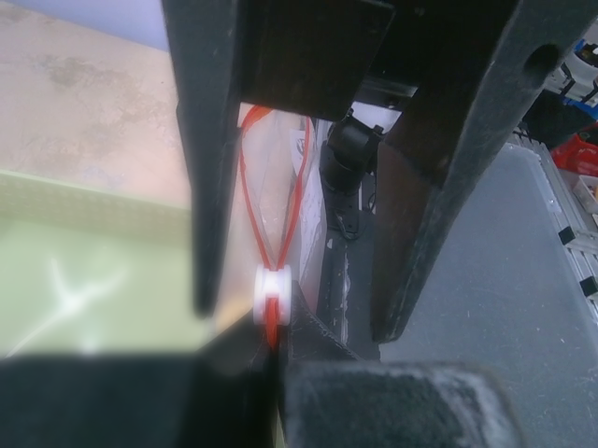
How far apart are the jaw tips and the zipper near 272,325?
approx. 0.051m
